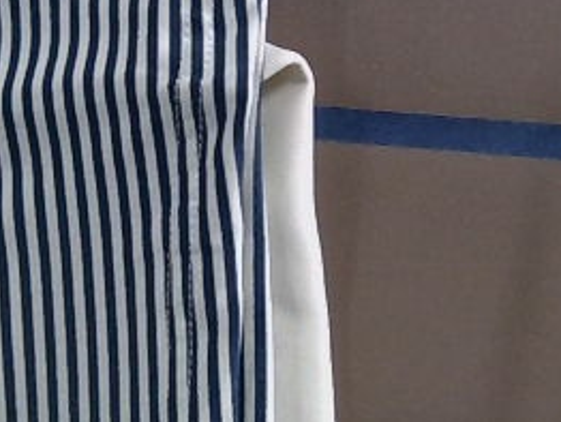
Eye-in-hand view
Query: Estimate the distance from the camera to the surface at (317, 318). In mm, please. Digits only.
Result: 281
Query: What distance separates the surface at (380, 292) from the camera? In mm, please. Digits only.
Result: 287
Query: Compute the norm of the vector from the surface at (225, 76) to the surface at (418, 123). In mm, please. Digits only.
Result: 58
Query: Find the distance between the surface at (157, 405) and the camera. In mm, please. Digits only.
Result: 279
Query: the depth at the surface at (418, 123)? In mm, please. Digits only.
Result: 285
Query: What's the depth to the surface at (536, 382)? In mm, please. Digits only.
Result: 285
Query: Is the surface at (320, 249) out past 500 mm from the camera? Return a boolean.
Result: false
